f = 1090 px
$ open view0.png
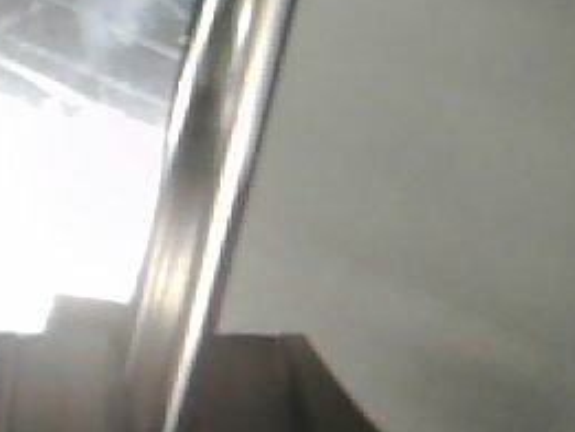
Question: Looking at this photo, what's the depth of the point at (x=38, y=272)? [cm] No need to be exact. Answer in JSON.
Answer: {"value_cm": 14}

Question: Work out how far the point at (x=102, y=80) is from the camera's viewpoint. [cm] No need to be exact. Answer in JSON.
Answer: {"value_cm": 14}

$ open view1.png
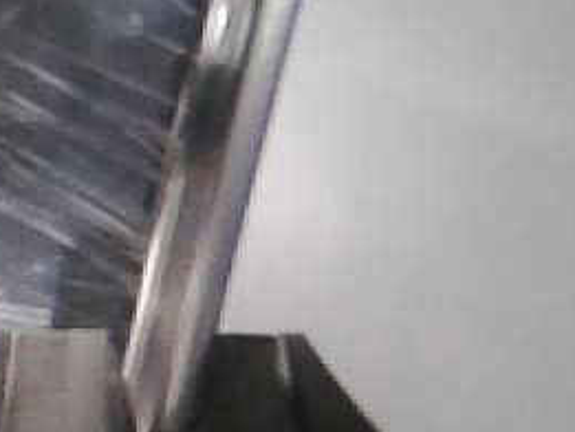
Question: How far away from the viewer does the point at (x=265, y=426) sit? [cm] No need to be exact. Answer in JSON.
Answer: {"value_cm": 10}

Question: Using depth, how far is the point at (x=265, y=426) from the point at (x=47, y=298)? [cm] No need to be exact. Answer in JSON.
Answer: {"value_cm": 7}

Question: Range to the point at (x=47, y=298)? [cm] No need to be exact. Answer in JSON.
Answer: {"value_cm": 16}

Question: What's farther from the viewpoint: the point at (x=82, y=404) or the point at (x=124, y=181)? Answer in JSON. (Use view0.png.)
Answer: {"value": "point at (x=124, y=181)"}

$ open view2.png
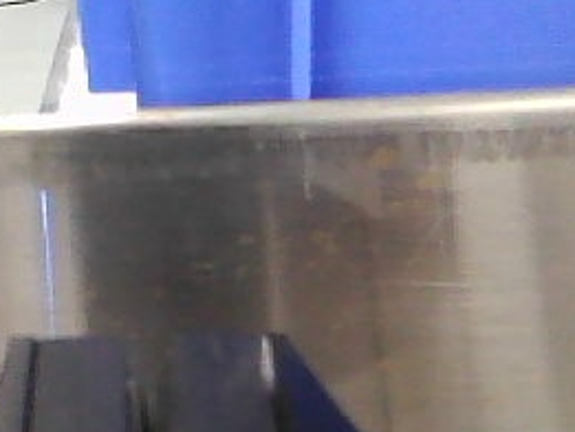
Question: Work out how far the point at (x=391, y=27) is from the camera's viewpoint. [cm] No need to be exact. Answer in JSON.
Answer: {"value_cm": 21}

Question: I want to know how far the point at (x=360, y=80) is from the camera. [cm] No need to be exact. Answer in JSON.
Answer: {"value_cm": 21}

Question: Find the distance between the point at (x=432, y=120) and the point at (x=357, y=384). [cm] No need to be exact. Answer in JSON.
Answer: {"value_cm": 5}

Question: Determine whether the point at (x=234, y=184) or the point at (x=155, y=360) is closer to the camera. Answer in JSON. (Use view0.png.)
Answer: {"value": "point at (x=155, y=360)"}

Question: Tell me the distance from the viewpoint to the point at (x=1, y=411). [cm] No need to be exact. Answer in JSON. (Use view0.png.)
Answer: {"value_cm": 9}

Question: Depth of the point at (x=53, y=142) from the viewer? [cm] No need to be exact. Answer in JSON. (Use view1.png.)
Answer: {"value_cm": 15}

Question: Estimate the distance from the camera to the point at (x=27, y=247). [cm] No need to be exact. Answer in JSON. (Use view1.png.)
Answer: {"value_cm": 16}

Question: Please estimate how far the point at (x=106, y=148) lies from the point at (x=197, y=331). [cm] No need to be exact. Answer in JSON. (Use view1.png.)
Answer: {"value_cm": 5}

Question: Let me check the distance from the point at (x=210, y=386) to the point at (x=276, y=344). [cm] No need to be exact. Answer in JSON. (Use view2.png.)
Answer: {"value_cm": 1}

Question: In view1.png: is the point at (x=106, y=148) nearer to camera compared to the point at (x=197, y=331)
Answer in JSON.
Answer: {"value": false}

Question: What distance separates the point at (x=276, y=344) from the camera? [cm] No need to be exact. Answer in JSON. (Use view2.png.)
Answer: {"value_cm": 11}

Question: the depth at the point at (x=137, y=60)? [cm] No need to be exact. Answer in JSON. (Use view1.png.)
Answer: {"value_cm": 15}

